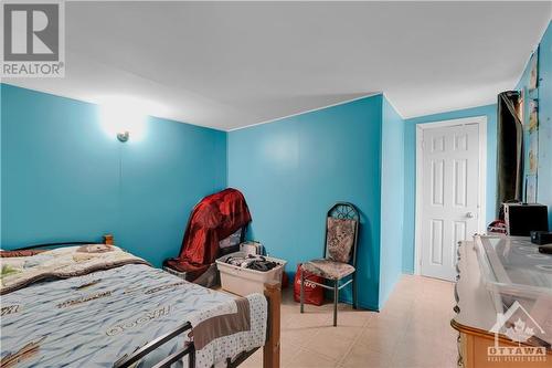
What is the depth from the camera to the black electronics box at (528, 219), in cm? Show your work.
Edges: (504, 219), (548, 219)
Real size across the view ≈ 28.6 cm
Size in pixels = 548 - 504 = 44 px
Focal length ≈ 250 px
Distance from the camera = focal length · real size / size in pixels = 250 · 28.6 / 44 = 162.5 cm
